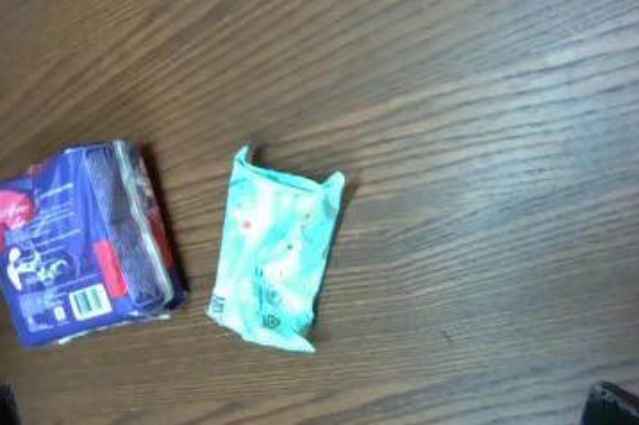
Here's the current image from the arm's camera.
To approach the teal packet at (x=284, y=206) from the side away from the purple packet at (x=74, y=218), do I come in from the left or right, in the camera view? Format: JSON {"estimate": "right"}
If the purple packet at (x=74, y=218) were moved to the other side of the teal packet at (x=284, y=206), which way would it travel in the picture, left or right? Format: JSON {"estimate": "right"}
